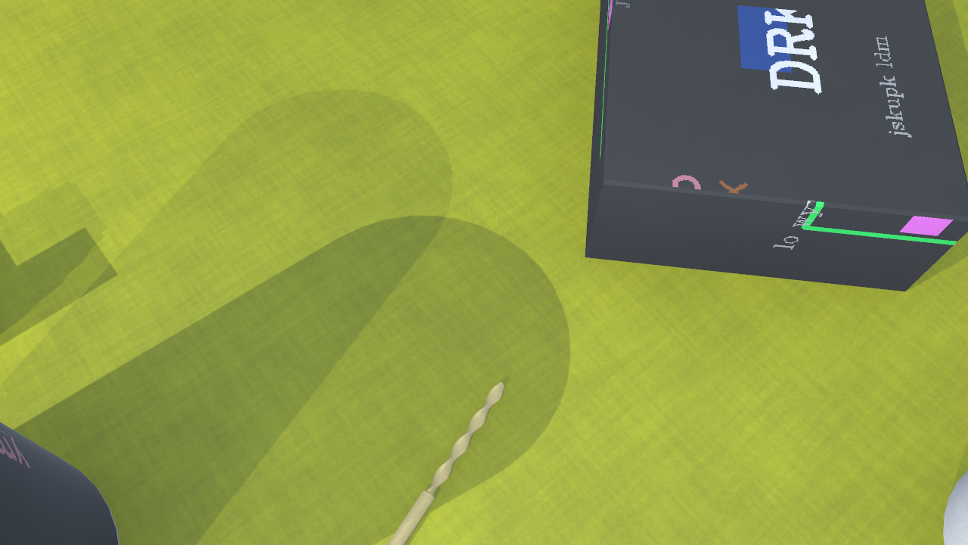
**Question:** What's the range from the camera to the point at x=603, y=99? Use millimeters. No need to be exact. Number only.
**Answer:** 208

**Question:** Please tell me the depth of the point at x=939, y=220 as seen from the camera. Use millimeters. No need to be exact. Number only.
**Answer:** 181

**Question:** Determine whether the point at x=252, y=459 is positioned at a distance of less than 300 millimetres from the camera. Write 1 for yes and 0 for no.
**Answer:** 1

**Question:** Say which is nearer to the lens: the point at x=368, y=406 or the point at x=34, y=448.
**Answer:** point at x=34, y=448

